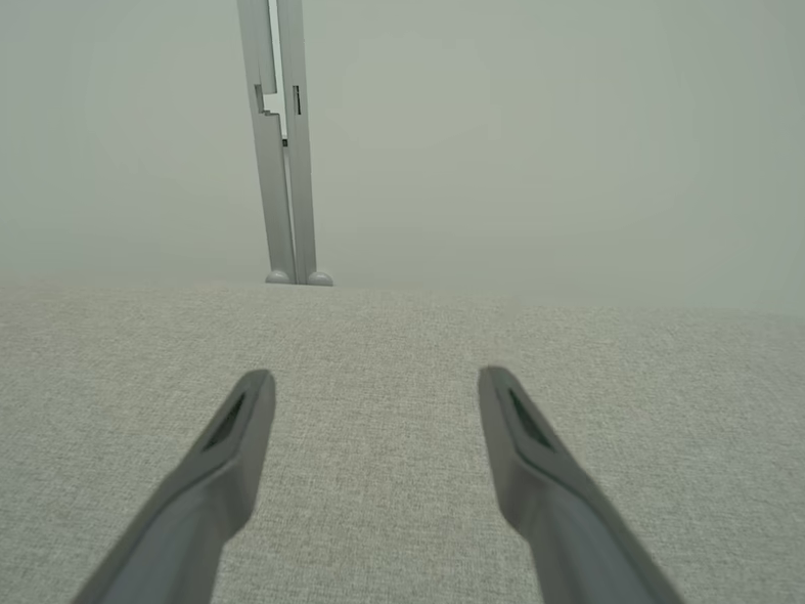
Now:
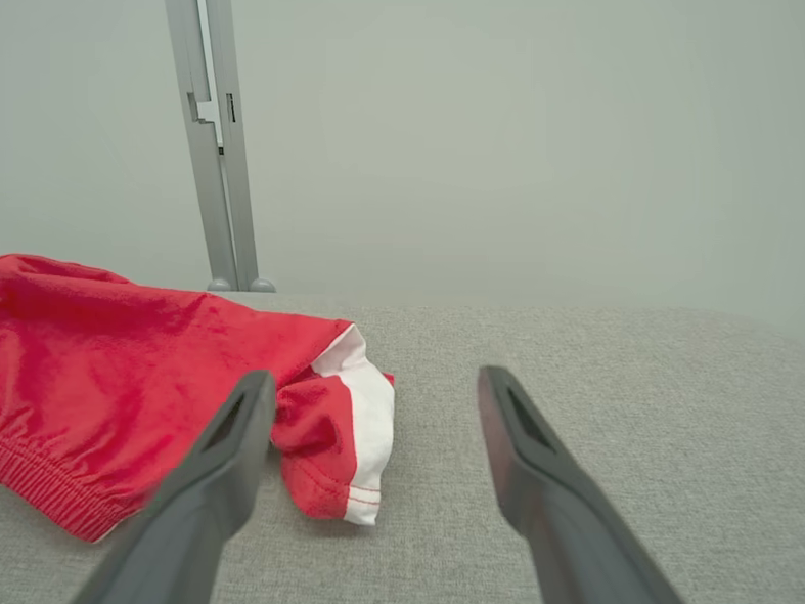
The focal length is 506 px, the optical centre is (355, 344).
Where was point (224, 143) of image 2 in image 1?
[288, 135]
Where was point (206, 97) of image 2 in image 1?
[272, 89]
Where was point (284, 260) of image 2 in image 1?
[343, 254]
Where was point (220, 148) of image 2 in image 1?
[284, 140]
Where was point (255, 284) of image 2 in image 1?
[313, 276]
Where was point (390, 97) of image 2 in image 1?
[458, 89]
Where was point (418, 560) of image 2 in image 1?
[511, 573]
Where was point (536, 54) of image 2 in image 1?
[614, 43]
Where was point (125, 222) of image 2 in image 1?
[188, 213]
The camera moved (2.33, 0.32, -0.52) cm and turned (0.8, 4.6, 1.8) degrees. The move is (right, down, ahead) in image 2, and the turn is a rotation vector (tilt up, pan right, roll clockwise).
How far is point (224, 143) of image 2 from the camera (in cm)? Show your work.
Same point in image 1: (288, 135)
Lens distortion: small
Corrected for the turn = (288, 135) rotated by (-0.8, -4.6, -1.8) degrees = (240, 143)
Shift in x = 240 - 224 = 16 px
Pixels from centre = 240 - 355 = -115 px
Depth = (focal length * move right - pixels from centre * move ahead) / shift = (506 * 2.33 - (-115) * (-0.52)) / 16 = (1178.98 - 59.8) / 16 = 1119.18 / 16 = 69.9 cm
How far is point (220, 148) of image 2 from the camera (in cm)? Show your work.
Same point in image 1: (284, 140)
Lens distortion: small
Corrected for the turn = (284, 140) rotated by (-0.8, -4.6, -1.8) degrees = (236, 148)
Shift in x = 236 - 220 = 16 px
Pixels from centre = 236 - 355 = -119 px
Depth = (focal length * move right - pixels from centre * move ahead) / shift = (506 * 2.33 - (-119) * (-0.52)) / 16 = (1178.98 - 61.88) / 16 = 1117.1 / 16 = 69.8 cm
